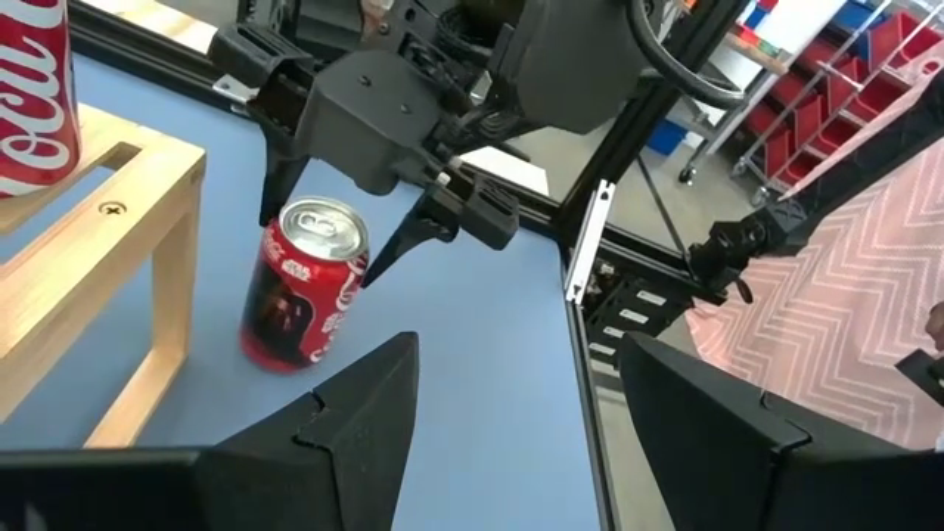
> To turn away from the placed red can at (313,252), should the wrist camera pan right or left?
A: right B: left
A: right
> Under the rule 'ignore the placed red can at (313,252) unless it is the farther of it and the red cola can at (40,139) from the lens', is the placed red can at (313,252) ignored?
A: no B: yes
A: no
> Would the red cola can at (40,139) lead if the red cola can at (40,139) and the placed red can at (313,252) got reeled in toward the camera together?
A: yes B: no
A: yes
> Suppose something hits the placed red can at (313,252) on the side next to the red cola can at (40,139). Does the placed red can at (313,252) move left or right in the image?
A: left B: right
B: right
